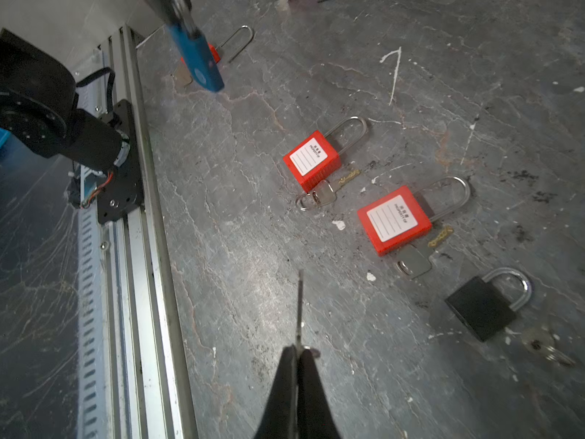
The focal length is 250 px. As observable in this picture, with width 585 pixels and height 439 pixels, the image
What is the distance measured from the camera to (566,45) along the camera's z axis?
0.681 feet

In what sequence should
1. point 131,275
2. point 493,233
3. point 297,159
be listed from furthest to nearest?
point 131,275, point 297,159, point 493,233

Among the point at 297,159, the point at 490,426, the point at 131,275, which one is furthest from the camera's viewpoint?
the point at 131,275

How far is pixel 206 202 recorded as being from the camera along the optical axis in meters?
0.296

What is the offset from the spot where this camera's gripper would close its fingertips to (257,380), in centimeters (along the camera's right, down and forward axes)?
(-3.1, 8.1, 12.3)

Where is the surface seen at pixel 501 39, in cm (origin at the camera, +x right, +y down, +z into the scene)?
(19.7, -15.8, 22.9)

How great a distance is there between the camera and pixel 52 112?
0.270 meters

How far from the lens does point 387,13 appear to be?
285 millimetres

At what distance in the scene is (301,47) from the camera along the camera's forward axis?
0.317m

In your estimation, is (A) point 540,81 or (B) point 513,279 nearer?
(B) point 513,279

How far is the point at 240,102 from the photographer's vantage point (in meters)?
0.326

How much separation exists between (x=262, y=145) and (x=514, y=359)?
282 mm

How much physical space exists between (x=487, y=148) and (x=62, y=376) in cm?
49.4

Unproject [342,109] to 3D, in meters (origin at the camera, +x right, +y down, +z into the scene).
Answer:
(0.055, -0.112, 0.267)

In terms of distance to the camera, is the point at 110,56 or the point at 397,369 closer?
the point at 397,369

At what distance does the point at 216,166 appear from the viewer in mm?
307

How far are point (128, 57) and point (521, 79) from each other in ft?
1.929

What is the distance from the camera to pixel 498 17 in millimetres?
236

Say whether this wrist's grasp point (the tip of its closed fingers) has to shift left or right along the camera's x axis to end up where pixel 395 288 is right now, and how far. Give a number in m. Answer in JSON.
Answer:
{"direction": "right", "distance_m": 0.083}

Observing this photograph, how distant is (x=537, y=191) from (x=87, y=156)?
481 millimetres

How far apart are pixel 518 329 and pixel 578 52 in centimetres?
22.2

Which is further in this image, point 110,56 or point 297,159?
point 110,56

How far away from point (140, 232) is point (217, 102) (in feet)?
0.624

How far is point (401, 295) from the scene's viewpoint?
0.197 metres

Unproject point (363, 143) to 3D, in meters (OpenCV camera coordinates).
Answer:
(0.071, -0.072, 0.248)

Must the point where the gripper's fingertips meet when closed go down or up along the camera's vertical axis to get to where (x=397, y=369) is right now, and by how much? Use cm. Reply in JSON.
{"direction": "down", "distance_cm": 5.5}

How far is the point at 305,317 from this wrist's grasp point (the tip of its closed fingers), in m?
0.127
